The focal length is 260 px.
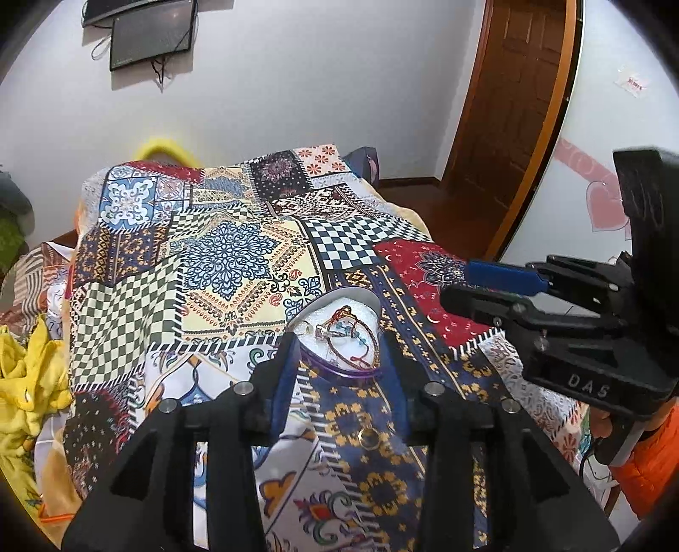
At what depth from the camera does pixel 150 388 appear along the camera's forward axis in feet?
0.535

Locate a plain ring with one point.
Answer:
(300, 327)

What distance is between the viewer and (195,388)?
0.182 metres

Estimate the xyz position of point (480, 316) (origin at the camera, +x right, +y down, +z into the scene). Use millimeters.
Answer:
(70, 21, 117)

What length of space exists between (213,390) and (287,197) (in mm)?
507

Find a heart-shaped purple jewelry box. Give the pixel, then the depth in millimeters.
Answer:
(340,365), 215 millimeters

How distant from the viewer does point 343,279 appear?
1.067 ft

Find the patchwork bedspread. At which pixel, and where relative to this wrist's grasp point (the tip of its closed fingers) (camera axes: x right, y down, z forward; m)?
(238, 263), offset (-0.123, -0.047, 0.168)

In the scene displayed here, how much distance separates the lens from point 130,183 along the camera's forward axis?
0.394m

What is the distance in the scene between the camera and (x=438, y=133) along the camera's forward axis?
174.2 cm

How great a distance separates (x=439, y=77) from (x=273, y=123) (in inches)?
48.18

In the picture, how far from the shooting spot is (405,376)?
87 mm

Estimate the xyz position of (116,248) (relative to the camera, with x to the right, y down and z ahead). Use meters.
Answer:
(-0.403, -0.046, 0.340)

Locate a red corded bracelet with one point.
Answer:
(361,336)

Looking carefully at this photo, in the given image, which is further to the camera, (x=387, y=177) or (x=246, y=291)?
(x=387, y=177)

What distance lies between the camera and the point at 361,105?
1.322 meters

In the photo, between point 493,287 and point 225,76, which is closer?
point 493,287

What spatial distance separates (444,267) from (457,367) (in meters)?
0.156

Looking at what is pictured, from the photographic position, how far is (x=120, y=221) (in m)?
0.366

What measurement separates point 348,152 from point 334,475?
1644mm

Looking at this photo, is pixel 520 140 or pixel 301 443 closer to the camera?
pixel 301 443
